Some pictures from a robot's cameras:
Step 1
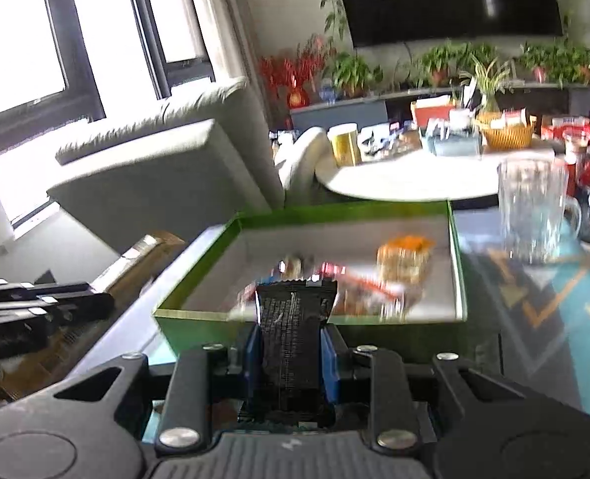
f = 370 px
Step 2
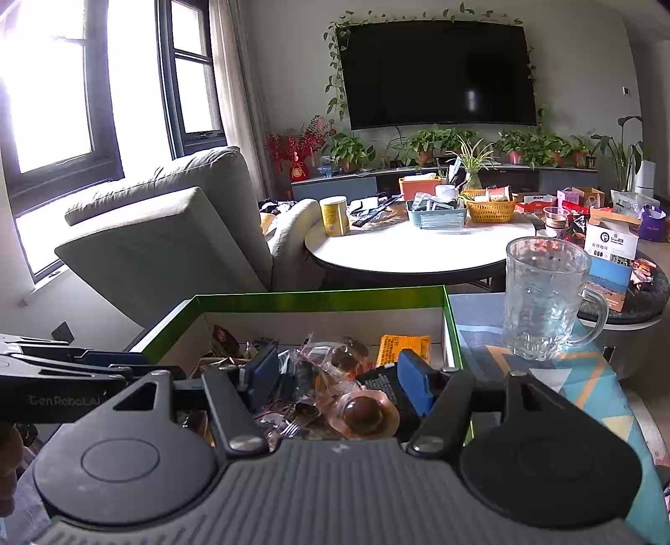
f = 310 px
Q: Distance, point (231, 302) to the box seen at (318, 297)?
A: 101 mm
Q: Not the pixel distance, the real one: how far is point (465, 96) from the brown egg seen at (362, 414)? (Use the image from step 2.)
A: 2599 mm
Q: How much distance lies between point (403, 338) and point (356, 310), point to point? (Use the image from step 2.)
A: 58 mm
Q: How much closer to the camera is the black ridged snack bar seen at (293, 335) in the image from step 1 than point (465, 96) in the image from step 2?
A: 1900 mm
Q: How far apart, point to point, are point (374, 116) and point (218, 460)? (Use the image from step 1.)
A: 2569 mm
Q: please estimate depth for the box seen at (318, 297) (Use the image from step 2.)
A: 306 mm
